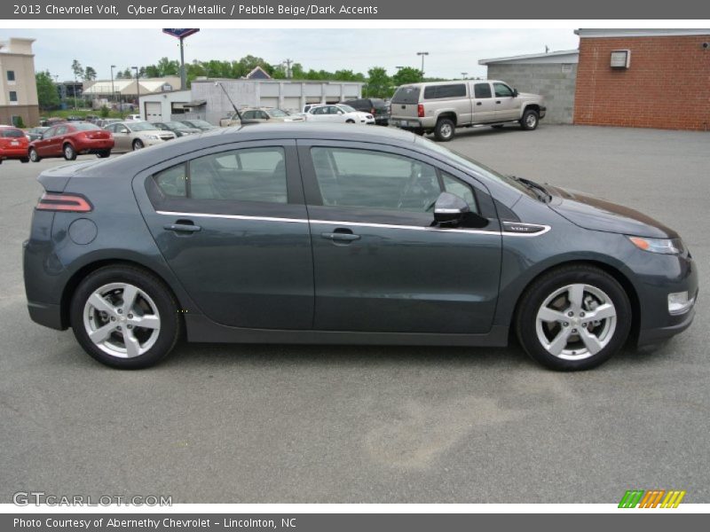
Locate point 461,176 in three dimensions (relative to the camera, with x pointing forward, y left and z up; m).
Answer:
(4.46, -0.71, 0.60)

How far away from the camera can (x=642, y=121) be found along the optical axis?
27.5 metres

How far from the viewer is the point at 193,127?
3631 cm

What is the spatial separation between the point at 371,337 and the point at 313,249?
27.7 inches

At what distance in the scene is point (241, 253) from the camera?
4395 mm

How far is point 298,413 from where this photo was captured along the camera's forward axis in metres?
3.97

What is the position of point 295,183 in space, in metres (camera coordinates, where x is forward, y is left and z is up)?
(4.45, 0.40, 0.54)

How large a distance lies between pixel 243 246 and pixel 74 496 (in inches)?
71.6

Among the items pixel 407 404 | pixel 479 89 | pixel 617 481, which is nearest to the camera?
pixel 617 481

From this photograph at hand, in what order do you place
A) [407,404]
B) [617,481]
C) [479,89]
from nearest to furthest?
[617,481] < [407,404] < [479,89]

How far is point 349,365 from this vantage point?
4.65 meters

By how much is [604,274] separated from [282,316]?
212 cm

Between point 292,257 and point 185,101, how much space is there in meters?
66.0

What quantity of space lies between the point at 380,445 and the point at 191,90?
64.6 metres

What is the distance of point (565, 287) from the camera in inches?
171

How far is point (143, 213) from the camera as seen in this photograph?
14.6 feet

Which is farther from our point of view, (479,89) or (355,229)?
(479,89)

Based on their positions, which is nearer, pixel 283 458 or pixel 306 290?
pixel 283 458

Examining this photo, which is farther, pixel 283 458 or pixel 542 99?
pixel 542 99

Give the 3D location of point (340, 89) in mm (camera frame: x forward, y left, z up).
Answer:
(78062, 1697, 20414)

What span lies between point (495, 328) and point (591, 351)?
0.64m

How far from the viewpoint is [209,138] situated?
4.64 m

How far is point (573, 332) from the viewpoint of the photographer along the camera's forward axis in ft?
14.4
